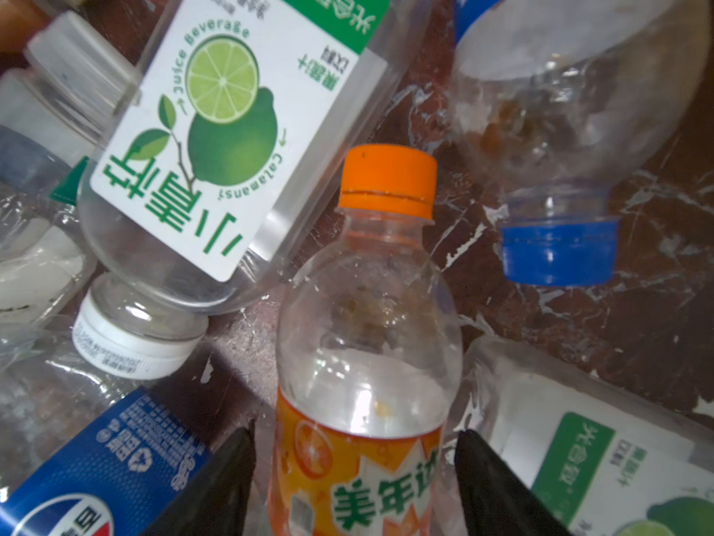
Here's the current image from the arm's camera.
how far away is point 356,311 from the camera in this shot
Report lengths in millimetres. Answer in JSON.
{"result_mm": 81}
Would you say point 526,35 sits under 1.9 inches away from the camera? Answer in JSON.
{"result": false}
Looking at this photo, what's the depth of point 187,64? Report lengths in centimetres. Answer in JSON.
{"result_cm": 9.0}
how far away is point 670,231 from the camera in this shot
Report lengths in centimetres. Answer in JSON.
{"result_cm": 12.8}
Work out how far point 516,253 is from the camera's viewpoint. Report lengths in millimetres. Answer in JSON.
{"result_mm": 97}
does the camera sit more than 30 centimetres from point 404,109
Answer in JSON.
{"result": false}
